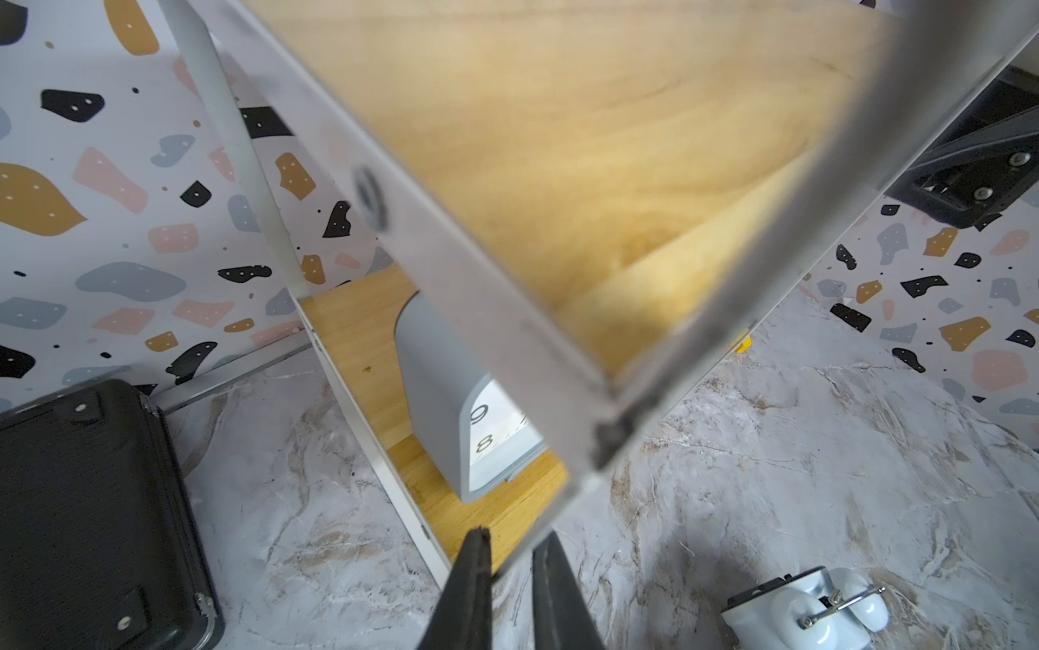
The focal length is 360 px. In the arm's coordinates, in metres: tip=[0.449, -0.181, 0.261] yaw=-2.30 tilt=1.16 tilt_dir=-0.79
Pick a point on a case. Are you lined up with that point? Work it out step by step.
Case: at (84, 507)
Spot straight below the gripper: (466, 618)
Error right in the image: about -0.256 m
Error up in the image: about 0.048 m
Image right, in the arm's axes = (cos(yaw), sin(yaw)) = (cos(-2.30), sin(-2.30)) = (-0.666, -0.746)
Image up, in the arm's axes = (-sin(yaw), cos(yaw)) = (0.746, -0.666)
Move = error right * image right + error up * image up = -0.256 * (-0.666, -0.746) + 0.048 * (0.746, -0.666) = (0.206, 0.159) m
New position = tip + move = (0.449, -0.181) + (0.206, 0.159) = (0.655, -0.022) m
Distance to move = sqrt(0.206^2 + 0.159^2) = 0.260 m
Lined up (within 0.02 m)? 0.260 >= 0.02, so no
